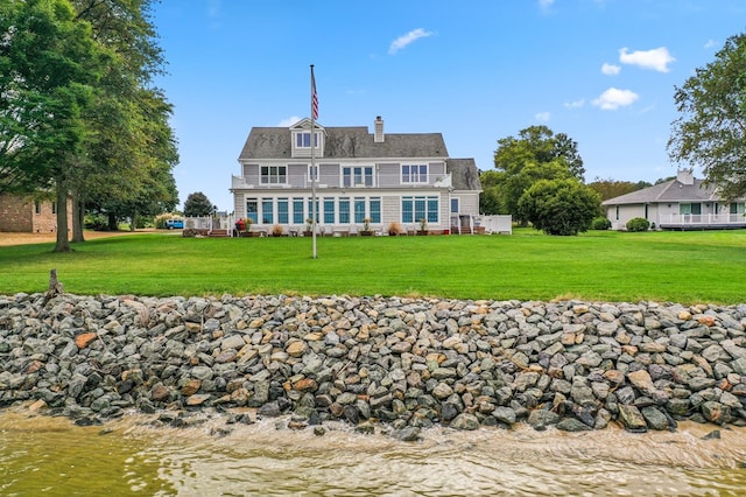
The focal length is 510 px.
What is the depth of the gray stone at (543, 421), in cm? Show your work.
Opposite edges: (527, 420), (559, 420)
Actual size ≈ 37.0 cm
Size in pixels = 559 - 527 = 32 px
Depth = focal length × actual size / size in pixels = 510 × 37.0 / 32 = 589.7 cm
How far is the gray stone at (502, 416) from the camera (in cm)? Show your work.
Opposite edges: (492, 412), (515, 420)
Actual size ≈ 29.4 cm
Size in pixels = √((515 - 492)² + (420 - 412)²) = 24 px
Depth = focal length × actual size / size in pixels = 510 × 29.4 / 24 = 624.8 cm
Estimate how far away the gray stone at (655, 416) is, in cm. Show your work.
Opposite edges: (649, 406), (662, 430)
Actual size ≈ 31.5 cm
Size in pixels = √((662 - 649)² + (430 - 406)²) = 27 px
Depth = focal length × actual size / size in pixels = 510 × 31.5 / 27 = 595.0 cm
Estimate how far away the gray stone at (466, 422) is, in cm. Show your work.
Opposite edges: (450, 423), (480, 424)
Actual size ≈ 33.9 cm
Size in pixels = √((480 - 450)² + (424 - 423)²) = 30 px
Depth = focal length × actual size / size in pixels = 510 × 33.9 / 30 = 576.3 cm
